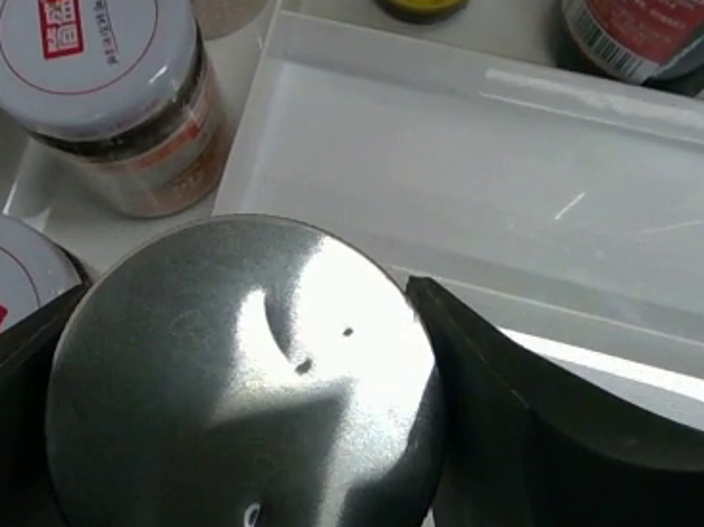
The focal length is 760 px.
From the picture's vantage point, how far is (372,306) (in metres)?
0.106

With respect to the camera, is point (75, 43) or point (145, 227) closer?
point (75, 43)

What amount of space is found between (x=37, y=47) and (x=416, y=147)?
143 millimetres

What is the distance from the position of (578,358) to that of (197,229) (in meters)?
0.198

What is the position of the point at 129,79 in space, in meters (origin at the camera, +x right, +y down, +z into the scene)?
(-0.058, -0.048, 0.191)

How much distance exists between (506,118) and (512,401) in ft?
0.704

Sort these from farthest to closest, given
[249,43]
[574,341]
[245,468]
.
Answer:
[249,43] → [574,341] → [245,468]

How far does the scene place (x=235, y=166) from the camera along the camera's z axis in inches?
10.54

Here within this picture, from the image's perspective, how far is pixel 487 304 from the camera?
0.275 m

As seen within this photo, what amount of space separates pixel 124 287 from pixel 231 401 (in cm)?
2.1

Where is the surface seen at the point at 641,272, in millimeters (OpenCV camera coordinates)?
(102, 3, 279)

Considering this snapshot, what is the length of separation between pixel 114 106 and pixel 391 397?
0.124 meters

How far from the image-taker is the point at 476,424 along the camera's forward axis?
0.337 feet

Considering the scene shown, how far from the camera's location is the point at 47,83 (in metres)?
0.190

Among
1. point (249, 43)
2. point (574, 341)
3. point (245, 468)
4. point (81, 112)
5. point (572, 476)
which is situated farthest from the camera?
point (249, 43)

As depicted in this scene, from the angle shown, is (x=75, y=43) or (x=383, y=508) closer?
(x=383, y=508)

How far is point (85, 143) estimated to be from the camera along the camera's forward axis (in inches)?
7.93

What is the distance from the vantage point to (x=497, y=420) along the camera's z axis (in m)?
0.093

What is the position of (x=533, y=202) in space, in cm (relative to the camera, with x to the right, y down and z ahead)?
(6.6, -2.3, 28.3)

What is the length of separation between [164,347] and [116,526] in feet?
0.076

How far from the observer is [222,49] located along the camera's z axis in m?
0.296

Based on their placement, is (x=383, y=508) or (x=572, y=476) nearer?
(x=572, y=476)

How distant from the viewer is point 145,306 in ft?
0.335
